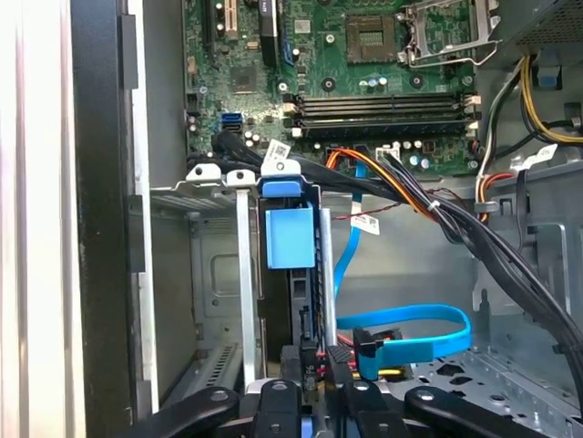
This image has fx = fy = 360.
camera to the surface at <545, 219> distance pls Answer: 230mm.
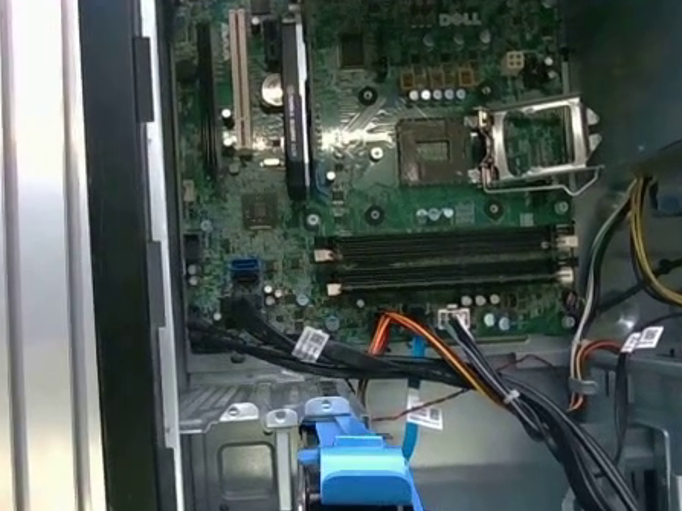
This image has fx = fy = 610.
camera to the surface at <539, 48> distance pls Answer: 401mm.
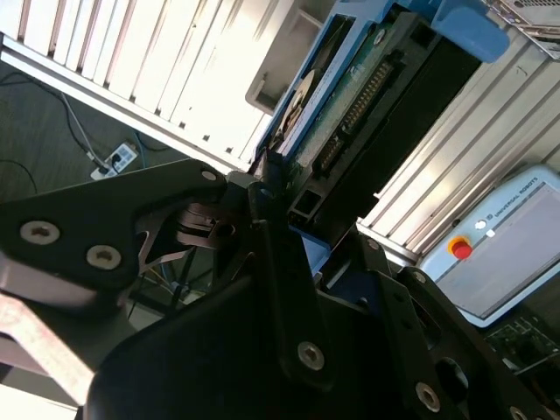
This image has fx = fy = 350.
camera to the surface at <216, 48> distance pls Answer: 475mm.
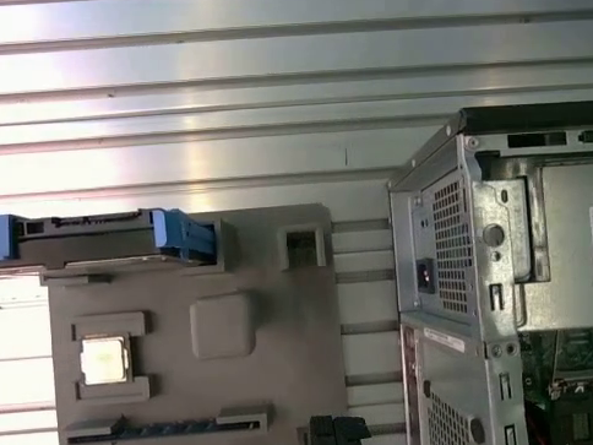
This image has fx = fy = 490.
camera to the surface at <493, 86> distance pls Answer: 394mm.
